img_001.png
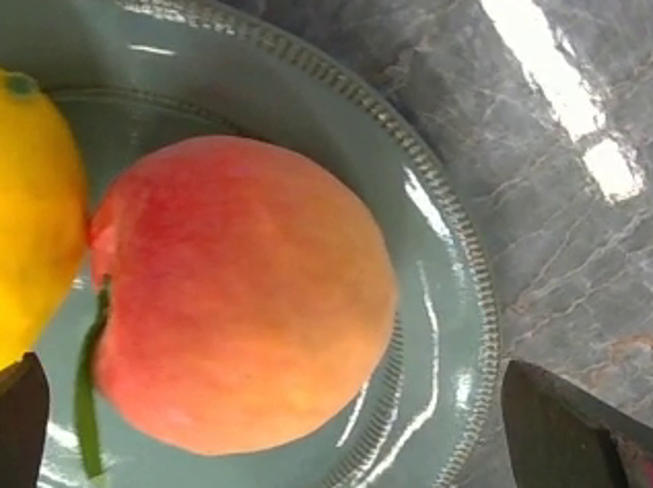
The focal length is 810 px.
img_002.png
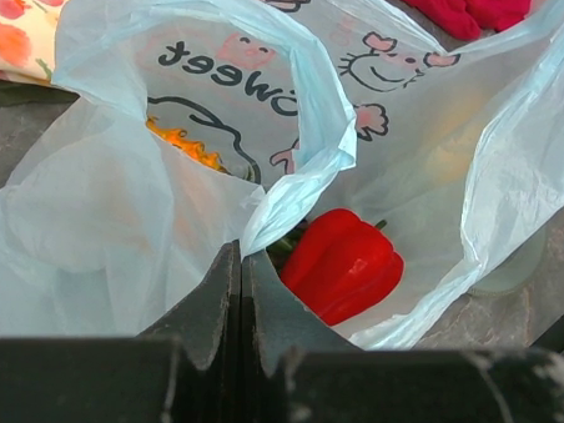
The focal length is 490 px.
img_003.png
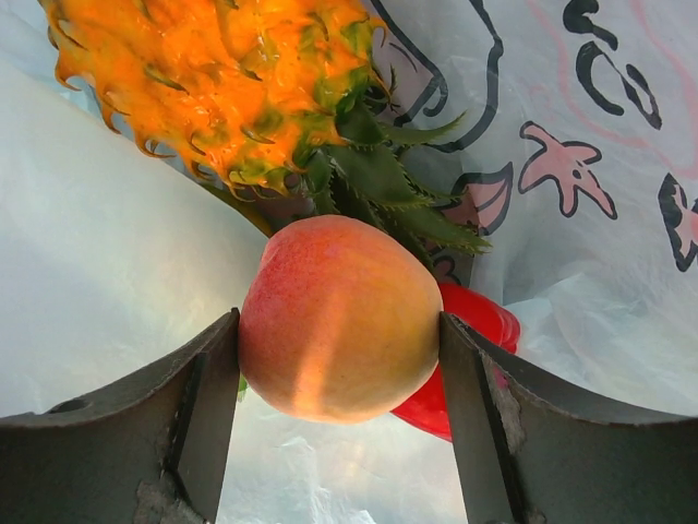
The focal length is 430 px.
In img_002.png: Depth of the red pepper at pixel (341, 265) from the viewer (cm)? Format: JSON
{"result_cm": 36.4}

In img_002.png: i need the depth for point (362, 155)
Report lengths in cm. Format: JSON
{"result_cm": 41.2}

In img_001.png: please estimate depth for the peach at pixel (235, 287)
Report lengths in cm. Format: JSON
{"result_cm": 15.4}

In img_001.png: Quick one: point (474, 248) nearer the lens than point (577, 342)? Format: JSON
{"result": true}

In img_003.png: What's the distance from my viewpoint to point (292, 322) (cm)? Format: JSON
{"result_cm": 12.3}

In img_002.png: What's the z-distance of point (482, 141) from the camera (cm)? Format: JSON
{"result_cm": 25.1}

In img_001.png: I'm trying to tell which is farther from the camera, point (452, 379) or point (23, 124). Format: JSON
{"result": "point (452, 379)"}

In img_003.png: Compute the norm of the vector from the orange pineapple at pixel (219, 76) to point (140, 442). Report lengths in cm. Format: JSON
{"result_cm": 10.3}

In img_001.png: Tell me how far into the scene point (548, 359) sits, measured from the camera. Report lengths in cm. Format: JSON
{"result_cm": 25.5}

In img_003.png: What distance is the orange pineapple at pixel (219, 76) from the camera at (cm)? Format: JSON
{"result_cm": 12.7}

